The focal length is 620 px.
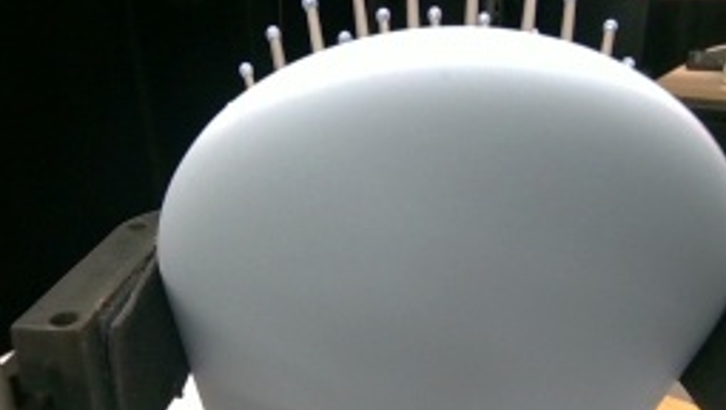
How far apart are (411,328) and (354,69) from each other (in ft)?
0.102

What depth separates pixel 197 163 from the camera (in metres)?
0.073

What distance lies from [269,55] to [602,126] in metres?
1.529

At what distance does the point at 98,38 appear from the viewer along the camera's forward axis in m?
1.285

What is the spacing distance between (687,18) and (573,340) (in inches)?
73.11

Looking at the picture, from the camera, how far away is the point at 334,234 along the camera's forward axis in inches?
2.78

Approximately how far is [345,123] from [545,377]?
0.041 meters

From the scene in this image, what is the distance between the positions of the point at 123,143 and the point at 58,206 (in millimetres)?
196

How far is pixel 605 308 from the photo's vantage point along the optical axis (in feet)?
0.243

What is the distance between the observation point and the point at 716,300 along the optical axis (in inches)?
3.09

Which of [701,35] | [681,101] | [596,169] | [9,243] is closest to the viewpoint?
[596,169]

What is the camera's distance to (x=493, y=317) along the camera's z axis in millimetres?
74

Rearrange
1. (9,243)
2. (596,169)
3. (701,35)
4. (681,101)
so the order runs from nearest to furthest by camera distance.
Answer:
(596,169), (681,101), (9,243), (701,35)

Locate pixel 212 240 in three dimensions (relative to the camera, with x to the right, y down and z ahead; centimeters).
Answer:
(-1.8, 0.4, 7.4)

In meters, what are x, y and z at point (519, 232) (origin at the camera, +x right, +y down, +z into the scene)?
(0.018, 0.003, 0.069)

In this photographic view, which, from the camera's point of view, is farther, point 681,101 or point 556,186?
point 681,101

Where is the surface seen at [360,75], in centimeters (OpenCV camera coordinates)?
(0.0, -1.4, 6.6)

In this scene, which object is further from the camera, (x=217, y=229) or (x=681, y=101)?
(x=681, y=101)

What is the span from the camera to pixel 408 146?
67mm

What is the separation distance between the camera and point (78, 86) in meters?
1.270

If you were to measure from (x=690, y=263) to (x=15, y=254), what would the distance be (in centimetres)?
136.1

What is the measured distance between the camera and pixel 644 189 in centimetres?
6.9

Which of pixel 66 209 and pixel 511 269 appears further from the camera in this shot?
pixel 66 209
